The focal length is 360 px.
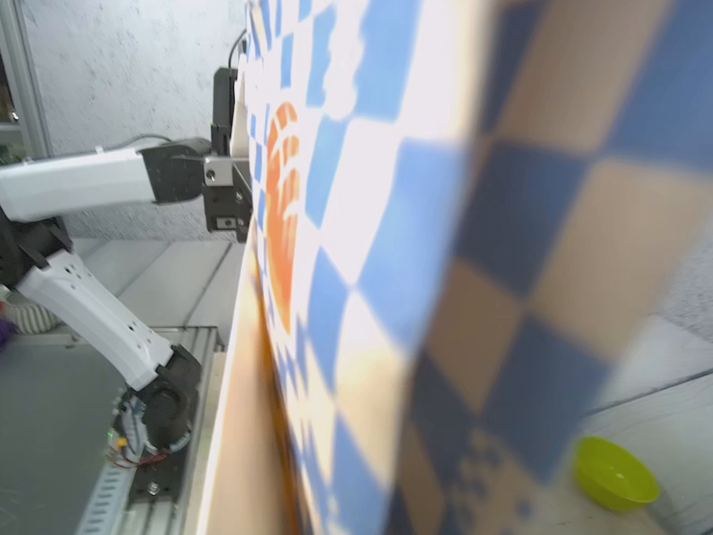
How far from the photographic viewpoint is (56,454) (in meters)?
0.477

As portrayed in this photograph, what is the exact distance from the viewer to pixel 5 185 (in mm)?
341

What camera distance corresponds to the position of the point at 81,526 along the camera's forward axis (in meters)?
0.411

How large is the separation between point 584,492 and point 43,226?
82.1 cm

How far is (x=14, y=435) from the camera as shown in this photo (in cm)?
48.8

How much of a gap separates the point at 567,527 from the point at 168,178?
0.673 metres

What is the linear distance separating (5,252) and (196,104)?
37.3 cm

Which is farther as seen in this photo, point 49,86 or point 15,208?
point 49,86

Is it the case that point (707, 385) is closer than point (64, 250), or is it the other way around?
point (64, 250)

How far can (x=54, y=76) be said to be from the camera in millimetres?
541

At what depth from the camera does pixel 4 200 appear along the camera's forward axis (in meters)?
0.345

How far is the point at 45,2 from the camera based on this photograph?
1.644ft

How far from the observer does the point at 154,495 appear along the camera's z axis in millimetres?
454

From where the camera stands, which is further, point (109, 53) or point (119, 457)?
point (109, 53)

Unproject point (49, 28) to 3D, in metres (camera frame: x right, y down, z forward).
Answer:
(-0.484, -0.349, 0.515)

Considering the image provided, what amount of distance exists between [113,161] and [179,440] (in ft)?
1.279

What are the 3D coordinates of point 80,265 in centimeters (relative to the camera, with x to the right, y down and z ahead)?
(-35.1, -0.2, 41.5)
